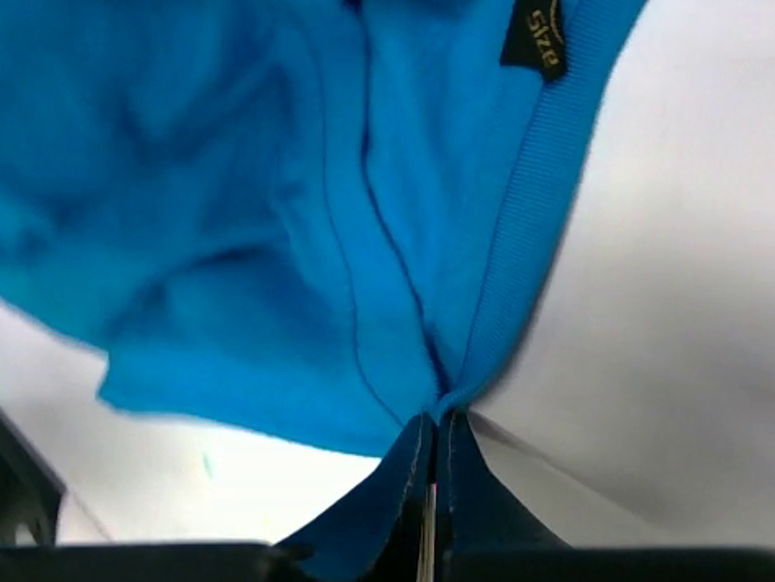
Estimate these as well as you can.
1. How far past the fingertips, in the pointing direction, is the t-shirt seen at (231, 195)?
~74 mm
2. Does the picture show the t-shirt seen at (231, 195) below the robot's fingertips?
No
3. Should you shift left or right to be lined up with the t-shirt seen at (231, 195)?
Left
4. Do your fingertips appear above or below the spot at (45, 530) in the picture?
Above
